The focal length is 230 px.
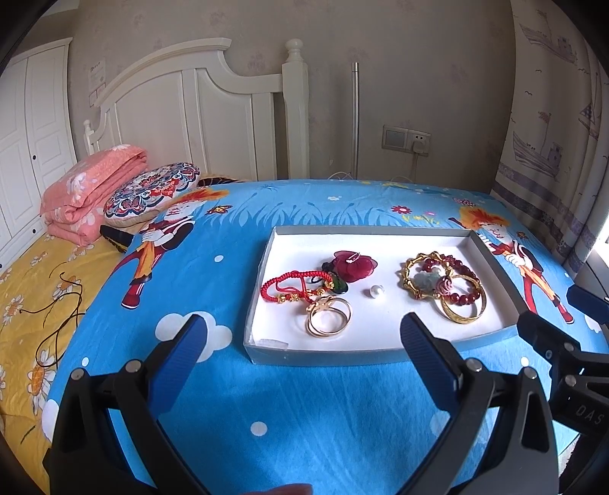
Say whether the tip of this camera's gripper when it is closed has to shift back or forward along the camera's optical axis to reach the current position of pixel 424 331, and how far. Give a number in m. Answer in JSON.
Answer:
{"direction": "back", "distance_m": 0.044}

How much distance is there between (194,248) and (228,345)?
0.571 feet

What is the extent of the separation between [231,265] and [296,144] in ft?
1.984

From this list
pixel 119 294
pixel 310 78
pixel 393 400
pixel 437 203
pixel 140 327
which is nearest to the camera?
pixel 393 400

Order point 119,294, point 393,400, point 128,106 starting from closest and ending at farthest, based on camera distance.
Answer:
point 393,400 → point 119,294 → point 128,106

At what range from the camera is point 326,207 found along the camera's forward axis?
1.320 ft

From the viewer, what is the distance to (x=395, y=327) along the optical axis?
0.204 m

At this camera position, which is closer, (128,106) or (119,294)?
(119,294)

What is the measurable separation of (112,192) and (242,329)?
0.986m

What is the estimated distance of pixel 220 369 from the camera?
0.176m

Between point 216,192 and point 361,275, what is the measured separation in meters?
0.358

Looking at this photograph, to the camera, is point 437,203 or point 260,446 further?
point 437,203

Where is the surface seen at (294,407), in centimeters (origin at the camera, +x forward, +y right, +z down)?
(15.0, -0.7, 12.0)

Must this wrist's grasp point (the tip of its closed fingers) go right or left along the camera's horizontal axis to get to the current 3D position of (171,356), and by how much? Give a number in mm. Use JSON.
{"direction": "left", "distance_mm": 50}

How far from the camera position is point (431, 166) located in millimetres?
722

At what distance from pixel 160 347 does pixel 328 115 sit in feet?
2.734

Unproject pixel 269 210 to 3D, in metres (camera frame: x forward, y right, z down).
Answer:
(0.396, -0.059, -0.069)

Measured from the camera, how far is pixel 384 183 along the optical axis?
1.593 ft

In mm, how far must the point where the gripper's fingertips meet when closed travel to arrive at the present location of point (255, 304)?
83

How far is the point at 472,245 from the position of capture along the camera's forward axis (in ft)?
0.912

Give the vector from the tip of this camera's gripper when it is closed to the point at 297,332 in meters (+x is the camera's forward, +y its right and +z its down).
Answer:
(0.075, -0.005, 0.039)

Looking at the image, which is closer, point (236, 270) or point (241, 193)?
point (236, 270)

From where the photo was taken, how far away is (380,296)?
0.236 meters

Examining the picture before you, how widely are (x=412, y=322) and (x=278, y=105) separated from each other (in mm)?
822

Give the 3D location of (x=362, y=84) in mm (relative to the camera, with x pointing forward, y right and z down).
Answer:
(624, 197, -556)

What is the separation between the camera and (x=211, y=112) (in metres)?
0.752

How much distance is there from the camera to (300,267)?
0.271m
